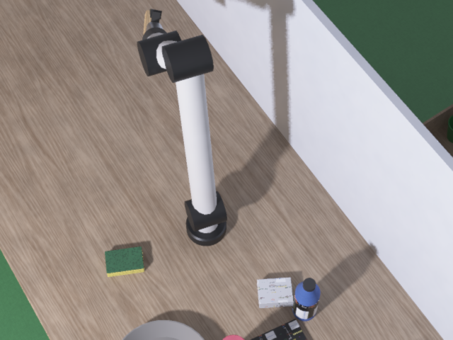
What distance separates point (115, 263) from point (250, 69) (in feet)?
2.120

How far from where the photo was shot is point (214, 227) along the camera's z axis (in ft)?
7.356

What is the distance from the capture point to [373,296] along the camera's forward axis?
2.195m

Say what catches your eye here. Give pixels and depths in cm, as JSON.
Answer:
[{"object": "bottle", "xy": [306, 299], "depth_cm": 206.3}, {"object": "sponge", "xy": [124, 261], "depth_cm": 221.4}]

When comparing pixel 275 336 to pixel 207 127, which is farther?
pixel 275 336

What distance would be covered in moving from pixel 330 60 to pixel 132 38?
2.753 ft

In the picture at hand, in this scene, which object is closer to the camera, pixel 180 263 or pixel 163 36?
pixel 163 36

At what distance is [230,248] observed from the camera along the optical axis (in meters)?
2.263

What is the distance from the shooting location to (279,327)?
2140mm

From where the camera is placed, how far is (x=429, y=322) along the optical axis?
2.160m

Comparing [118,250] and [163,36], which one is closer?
[163,36]

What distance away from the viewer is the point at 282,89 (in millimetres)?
2295

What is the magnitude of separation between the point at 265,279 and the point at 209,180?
297 millimetres

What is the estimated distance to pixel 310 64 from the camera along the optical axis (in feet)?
6.799

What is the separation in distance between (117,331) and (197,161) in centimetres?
47.2

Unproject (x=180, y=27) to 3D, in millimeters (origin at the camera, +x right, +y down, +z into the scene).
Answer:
(-138, -421, 2640)

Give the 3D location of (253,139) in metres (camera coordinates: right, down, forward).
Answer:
(0.075, -0.082, 2.434)

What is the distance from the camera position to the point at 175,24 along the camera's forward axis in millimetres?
2647
